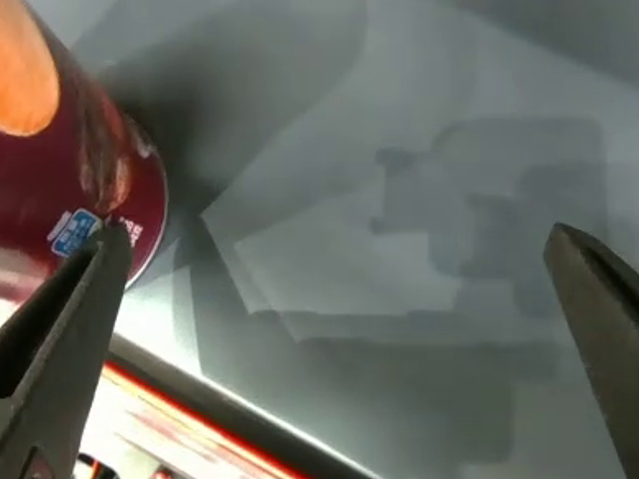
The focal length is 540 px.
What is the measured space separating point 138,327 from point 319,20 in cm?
11.2

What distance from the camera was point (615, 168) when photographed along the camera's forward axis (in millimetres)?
164

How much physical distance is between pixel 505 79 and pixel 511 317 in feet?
0.238

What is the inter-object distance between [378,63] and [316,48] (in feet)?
0.066

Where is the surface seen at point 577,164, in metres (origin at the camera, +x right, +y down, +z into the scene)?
(0.076, -0.022, 0.164)

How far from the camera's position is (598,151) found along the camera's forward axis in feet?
0.541

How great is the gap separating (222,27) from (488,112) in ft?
0.286

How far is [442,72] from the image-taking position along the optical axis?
171mm

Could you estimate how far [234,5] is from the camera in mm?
177

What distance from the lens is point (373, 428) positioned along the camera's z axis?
0.491 ft

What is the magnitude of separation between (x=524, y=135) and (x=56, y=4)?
0.156 meters

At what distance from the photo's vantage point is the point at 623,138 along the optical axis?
0.166 meters

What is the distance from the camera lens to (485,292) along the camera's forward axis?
0.514ft

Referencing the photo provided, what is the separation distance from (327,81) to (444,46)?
1.49 inches

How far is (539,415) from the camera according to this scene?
151mm

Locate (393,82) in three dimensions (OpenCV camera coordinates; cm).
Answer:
(2.3, -4.8, 17.1)

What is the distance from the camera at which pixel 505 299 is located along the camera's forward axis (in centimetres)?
15.7

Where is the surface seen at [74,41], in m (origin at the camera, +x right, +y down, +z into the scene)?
(-0.080, -0.065, 0.179)
